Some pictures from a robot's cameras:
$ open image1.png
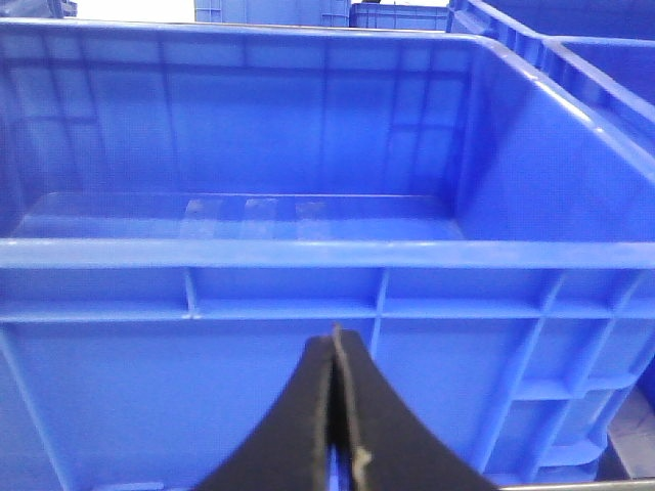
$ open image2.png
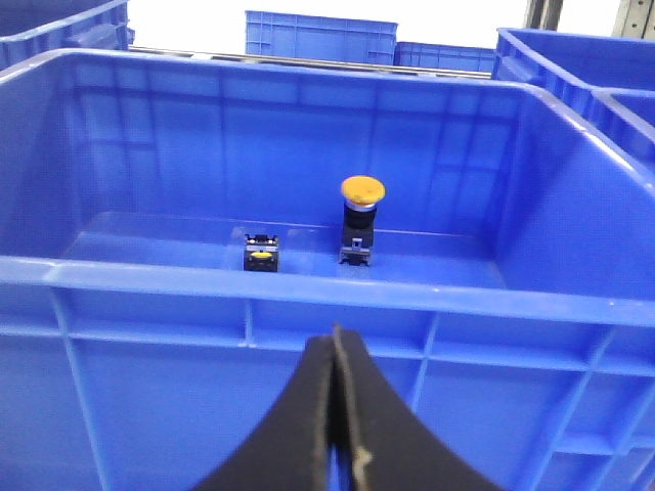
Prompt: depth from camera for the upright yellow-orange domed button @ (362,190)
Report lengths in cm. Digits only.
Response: 42

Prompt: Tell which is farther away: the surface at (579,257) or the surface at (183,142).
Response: surface at (183,142)

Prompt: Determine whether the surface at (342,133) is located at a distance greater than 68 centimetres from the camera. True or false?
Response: false

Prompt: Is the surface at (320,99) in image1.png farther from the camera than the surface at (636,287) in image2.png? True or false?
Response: true

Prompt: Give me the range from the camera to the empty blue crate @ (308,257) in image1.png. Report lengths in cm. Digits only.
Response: 17

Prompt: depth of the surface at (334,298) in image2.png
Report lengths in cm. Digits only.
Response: 17

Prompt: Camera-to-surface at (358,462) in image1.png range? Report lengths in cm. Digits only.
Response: 7

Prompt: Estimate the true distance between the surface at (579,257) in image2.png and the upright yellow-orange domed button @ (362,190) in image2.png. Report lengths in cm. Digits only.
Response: 17

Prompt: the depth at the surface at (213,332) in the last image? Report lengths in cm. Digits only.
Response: 19

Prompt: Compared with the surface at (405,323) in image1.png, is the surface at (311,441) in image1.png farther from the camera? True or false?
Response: false

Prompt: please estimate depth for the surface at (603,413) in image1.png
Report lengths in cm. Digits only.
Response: 25

